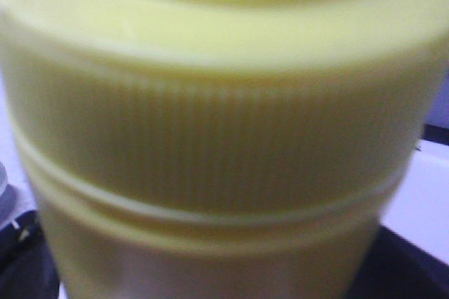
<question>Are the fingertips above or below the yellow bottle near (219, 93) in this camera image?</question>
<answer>In the camera image, the fingertips are below the yellow bottle near (219, 93).</answer>
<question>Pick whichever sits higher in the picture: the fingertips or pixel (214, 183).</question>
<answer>Pixel (214, 183) is higher in the picture.</answer>
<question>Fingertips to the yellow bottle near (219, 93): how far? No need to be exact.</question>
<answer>Close to 5 cm.</answer>
